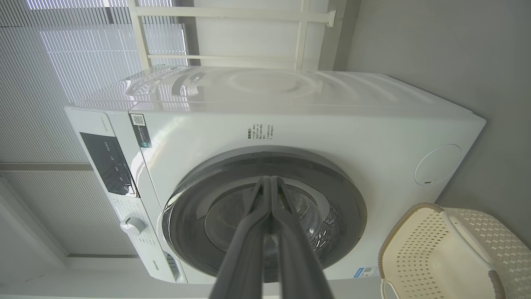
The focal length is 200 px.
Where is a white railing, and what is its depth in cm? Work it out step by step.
Location: (303, 15)
Edges: (135, 34), (305, 34)
Apparent size = 305 − 135 = 170 px
Physical size ≈ 80.5 cm
Distance = focal length × physical size / apparent size = 200 × 80.5 / 170 = 94.7 cm
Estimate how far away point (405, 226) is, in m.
0.458
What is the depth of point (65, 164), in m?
1.369
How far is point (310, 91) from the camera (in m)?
0.473
